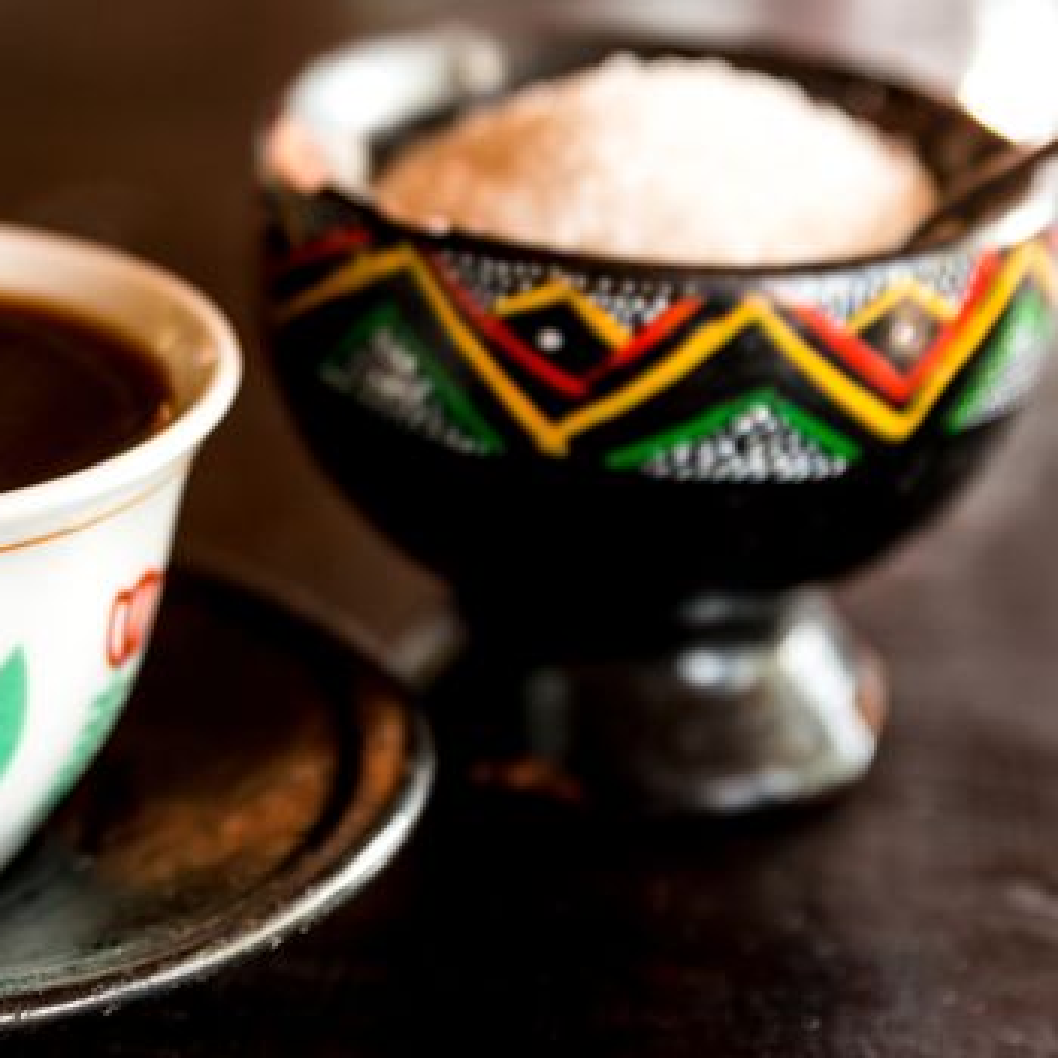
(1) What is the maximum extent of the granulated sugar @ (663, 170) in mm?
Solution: 57 mm
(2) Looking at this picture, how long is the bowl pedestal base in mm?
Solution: 48 mm
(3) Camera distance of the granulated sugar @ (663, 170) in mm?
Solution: 342 mm
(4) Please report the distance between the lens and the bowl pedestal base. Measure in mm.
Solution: 354 mm
